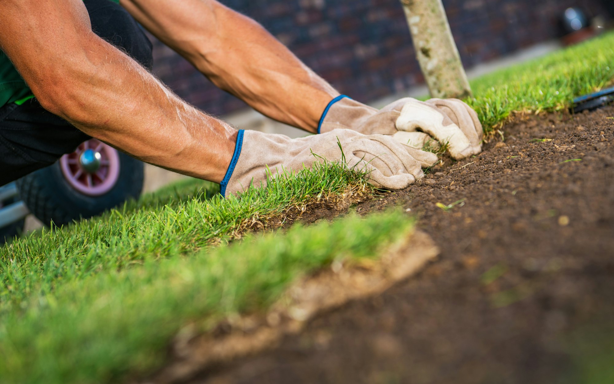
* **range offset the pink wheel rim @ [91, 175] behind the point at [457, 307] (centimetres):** 70.6
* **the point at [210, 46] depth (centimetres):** 89.5
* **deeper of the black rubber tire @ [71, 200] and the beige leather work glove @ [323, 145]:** black rubber tire
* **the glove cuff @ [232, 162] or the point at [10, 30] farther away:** glove cuff @ [232, 162]
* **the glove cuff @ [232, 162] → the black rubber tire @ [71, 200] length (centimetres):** 46.1
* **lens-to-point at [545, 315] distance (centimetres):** 42.6
